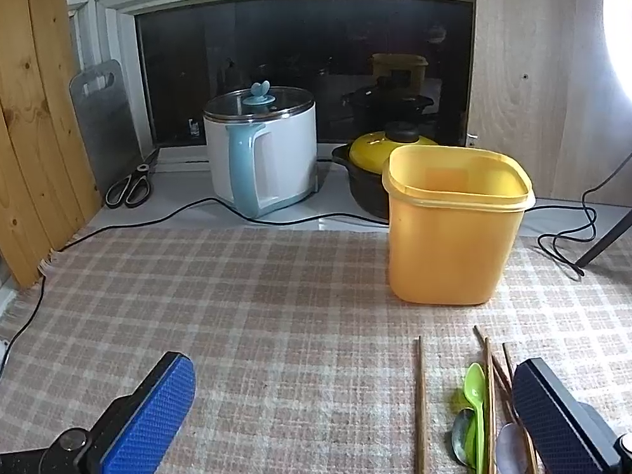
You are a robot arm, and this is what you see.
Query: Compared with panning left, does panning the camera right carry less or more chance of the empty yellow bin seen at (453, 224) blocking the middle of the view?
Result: more
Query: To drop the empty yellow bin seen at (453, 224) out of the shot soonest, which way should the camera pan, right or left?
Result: left
